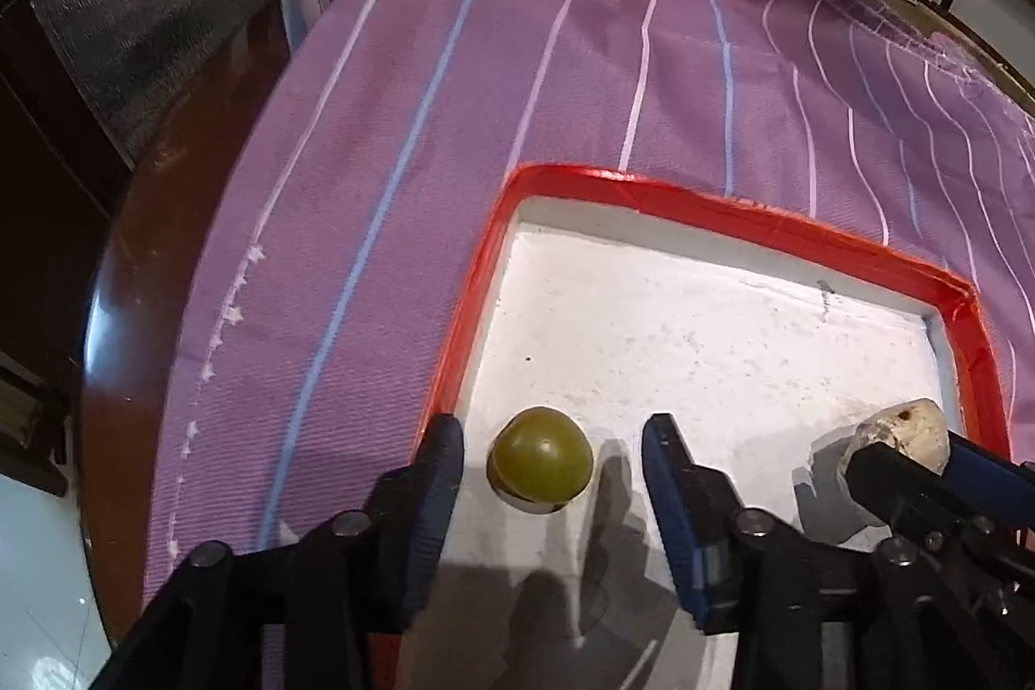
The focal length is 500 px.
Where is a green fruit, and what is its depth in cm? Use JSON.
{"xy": [539, 459], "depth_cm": 12.2}
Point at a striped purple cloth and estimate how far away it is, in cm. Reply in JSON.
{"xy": [661, 32], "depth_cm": 22.2}
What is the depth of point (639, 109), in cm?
19.2
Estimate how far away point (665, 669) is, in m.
0.113
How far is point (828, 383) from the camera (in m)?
0.163
